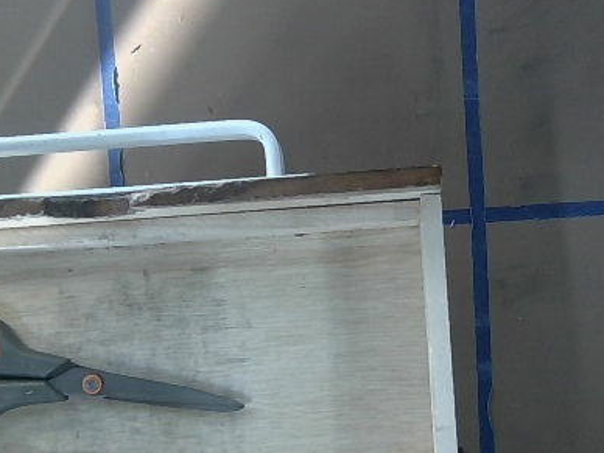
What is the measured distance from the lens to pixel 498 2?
46.6 centimetres

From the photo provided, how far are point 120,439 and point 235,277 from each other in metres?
0.106

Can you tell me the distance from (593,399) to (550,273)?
0.091 m

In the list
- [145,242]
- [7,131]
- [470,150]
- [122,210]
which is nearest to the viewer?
[122,210]

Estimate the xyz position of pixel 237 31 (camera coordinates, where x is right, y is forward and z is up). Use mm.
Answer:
(-42, 491, 129)

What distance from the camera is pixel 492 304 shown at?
0.477 metres

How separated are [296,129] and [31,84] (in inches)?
7.24

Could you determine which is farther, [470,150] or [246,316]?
[470,150]

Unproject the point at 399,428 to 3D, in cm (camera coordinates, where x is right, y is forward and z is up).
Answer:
(5.1, 37.0, -10.5)

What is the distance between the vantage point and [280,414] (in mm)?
378

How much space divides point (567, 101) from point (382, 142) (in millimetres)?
123

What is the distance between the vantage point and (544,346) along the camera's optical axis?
0.474m

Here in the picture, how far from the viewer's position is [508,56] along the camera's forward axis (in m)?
0.467

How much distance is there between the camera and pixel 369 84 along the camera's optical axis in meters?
0.481

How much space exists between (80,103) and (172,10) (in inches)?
3.51

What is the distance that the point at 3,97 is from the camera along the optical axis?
20.29 inches

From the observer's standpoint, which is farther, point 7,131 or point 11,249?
point 7,131

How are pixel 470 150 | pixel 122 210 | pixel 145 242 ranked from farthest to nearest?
pixel 470 150, pixel 145 242, pixel 122 210

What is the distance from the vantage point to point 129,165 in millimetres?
506

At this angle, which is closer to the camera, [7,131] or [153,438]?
[153,438]

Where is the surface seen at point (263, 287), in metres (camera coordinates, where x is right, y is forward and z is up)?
(-0.020, 0.385, -0.032)

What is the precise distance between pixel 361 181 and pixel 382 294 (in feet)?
0.273

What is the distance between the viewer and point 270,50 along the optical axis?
0.488m
